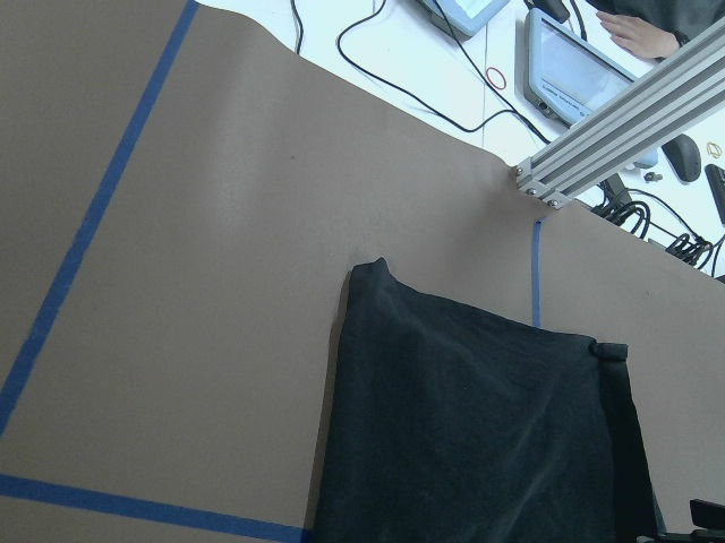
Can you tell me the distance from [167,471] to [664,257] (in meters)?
0.65

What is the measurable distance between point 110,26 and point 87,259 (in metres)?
0.20

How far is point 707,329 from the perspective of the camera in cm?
67.5

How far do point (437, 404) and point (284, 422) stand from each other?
12.7cm

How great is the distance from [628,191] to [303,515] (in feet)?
2.63

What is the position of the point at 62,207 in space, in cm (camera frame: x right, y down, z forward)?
(-19.7, -4.4, 34.5)

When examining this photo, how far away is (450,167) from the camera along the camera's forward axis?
54.5cm

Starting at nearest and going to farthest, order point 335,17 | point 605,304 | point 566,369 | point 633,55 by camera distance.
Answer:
point 566,369 → point 605,304 → point 335,17 → point 633,55

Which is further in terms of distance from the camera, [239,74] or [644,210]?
[644,210]

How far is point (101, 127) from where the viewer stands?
1.242 feet

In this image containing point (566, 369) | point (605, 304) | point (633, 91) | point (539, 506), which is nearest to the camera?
point (539, 506)

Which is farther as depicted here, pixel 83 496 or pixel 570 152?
pixel 570 152

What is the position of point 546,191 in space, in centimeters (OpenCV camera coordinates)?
(20.1, -9.1, 57.7)

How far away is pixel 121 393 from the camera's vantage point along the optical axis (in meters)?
0.32

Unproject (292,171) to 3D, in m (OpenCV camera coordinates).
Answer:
(-0.060, -0.088, 0.446)

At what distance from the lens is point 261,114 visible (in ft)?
1.48

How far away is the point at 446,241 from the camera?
50.5 cm

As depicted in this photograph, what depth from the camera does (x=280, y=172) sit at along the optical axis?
1.443 ft

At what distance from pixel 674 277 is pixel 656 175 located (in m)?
0.36

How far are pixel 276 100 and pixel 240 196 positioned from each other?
10.9 centimetres

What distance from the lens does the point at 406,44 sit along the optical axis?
762mm

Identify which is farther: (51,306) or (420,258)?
(420,258)

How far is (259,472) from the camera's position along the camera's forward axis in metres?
0.34
